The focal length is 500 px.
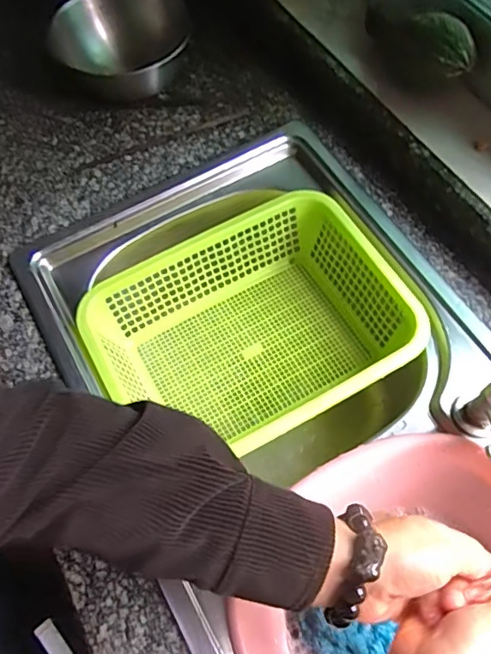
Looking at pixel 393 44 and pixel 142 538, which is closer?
pixel 142 538

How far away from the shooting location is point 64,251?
2.023 ft

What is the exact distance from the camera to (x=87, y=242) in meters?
0.62

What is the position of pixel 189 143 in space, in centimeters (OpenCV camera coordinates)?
(-7.2, -23.3, 68.5)

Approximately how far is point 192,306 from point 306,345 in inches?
6.16

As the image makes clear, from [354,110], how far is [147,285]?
329 mm

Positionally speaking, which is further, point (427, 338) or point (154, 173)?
point (154, 173)

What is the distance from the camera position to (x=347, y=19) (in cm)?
67.9

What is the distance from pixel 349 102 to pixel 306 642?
2.001ft

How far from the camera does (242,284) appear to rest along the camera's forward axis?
67.7cm

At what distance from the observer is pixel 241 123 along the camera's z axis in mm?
700

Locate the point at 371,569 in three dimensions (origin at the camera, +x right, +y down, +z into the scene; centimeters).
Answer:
(7.6, 14.7, 28.8)

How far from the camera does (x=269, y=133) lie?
678mm

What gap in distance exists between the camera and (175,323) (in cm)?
66.8

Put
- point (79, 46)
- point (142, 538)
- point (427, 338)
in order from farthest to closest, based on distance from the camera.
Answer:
point (79, 46), point (427, 338), point (142, 538)

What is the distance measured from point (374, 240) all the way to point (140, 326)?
30.2 cm

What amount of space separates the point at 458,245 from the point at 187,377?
1.154 feet

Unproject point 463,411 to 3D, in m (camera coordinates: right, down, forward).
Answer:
(0.211, 0.084, 0.479)

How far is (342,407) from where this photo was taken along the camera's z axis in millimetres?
669

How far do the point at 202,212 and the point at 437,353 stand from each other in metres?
0.33

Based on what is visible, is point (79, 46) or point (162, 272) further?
point (79, 46)

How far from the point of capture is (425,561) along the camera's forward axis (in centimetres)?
30.4

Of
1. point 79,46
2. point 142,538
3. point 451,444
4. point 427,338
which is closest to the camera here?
point 142,538
